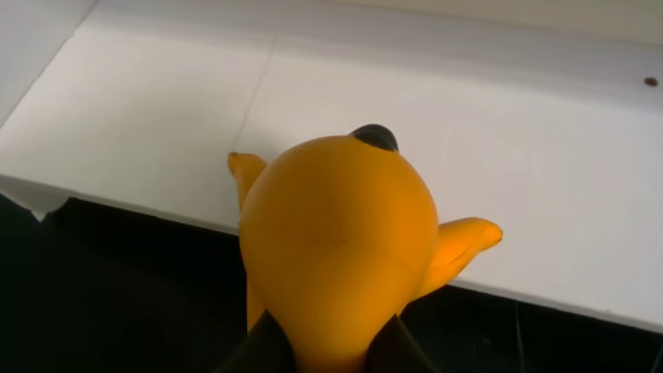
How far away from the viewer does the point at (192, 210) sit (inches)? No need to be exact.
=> Somewhere near 9 inches.
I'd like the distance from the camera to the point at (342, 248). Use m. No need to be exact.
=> The point at (342, 248) sits about 0.08 metres away.
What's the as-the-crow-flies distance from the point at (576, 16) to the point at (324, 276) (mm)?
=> About 297 millimetres.
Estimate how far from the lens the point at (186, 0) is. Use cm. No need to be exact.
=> Its depth is about 32 centimetres.
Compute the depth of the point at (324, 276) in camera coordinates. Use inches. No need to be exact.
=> That's 3 inches.
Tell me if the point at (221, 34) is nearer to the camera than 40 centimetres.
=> yes
